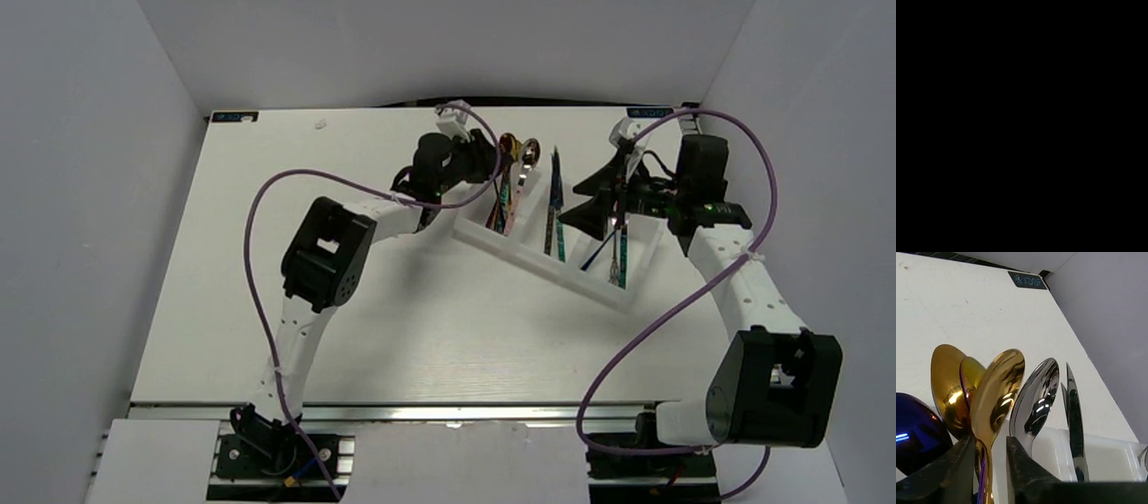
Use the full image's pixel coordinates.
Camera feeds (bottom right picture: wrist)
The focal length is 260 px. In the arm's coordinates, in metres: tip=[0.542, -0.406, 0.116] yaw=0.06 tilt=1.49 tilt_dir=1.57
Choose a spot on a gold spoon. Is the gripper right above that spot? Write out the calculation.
Gold spoon: at (998, 384)
Spot straight below the gripper: (986, 443)
Offset right in the picture ≈ -0.006 m (measured in the arm's xy plane; from this camera angle, the point appears right of the landing spot)
Offset up in the picture ≈ 0.028 m
Picture right, in the arm's axes = (cos(yaw), sin(yaw)) = (cos(0.06), sin(0.06)) = (0.998, 0.060)
Picture up, in the arm's axes = (-sin(yaw), cos(yaw)) = (-0.060, 0.998)
Move = offset right · picture right + offset up · picture up = -0.006 · (0.998, 0.060) + 0.028 · (-0.060, 0.998) = (-0.008, 0.028) m
Target = tip + move = (0.542, -0.406) + (-0.008, 0.028) = (0.534, -0.378) m
Length of the move = √((-0.008)² + 0.028²) = 0.029 m
Lined up (within 0.02 m)? 0.029 ≥ 0.02, so no
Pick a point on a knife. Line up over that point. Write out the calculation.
Knife: at (1074, 423)
Spot straight below the gripper: (986, 443)
Offset right in the picture ≈ 0.088 m
Offset up in the picture ≈ 0.045 m
Picture right, in the arm's axes = (cos(yaw), sin(yaw)) = (cos(0.06), sin(0.06)) = (0.998, 0.060)
Picture up, in the arm's axes = (-sin(yaw), cos(yaw)) = (-0.060, 0.998)
Move = offset right · picture right + offset up · picture up = 0.088 · (0.998, 0.060) + 0.045 · (-0.060, 0.998) = (0.085, 0.050) m
Target = tip + move = (0.542, -0.406) + (0.085, 0.050) = (0.627, -0.356) m
Length of the move = √(0.085² + 0.050²) = 0.099 m
Lined up before moving (within 0.02 m)? 0.099 ≥ 0.02, so no
